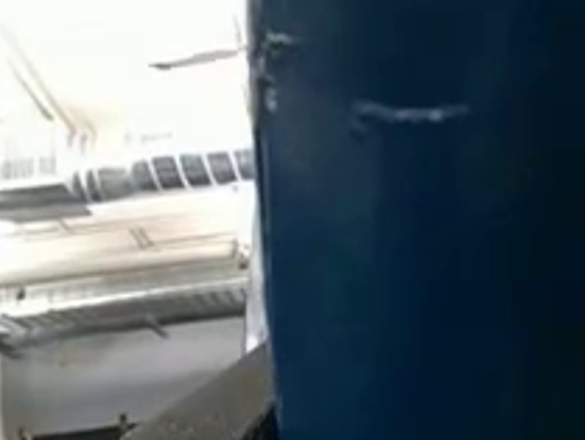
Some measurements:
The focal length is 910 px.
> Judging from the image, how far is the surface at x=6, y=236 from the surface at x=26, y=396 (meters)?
Estimated: 0.8 meters.
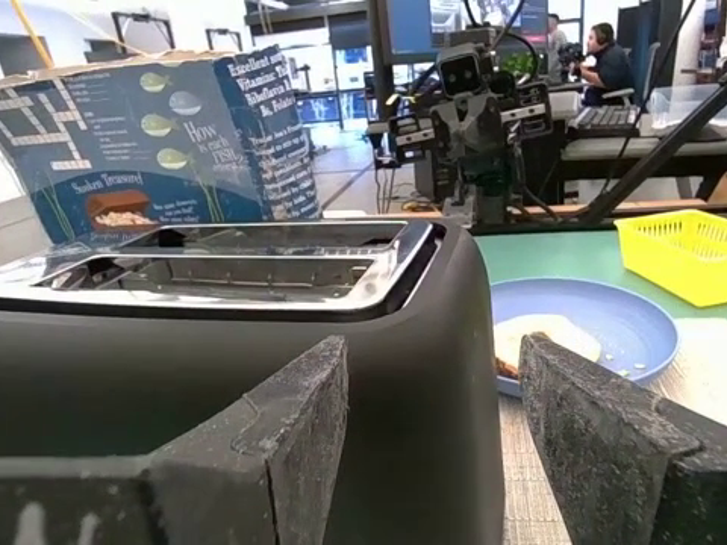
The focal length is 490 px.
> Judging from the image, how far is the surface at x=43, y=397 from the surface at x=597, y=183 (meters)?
Estimated: 1.1 meters.
